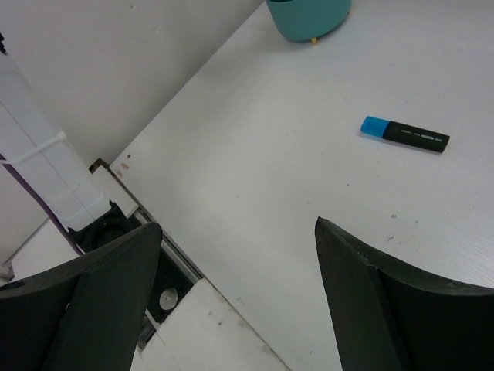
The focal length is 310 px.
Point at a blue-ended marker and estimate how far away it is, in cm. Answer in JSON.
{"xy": [390, 131], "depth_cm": 39.5}
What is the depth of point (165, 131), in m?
0.63
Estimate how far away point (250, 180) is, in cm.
47.3
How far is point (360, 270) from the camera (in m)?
0.09
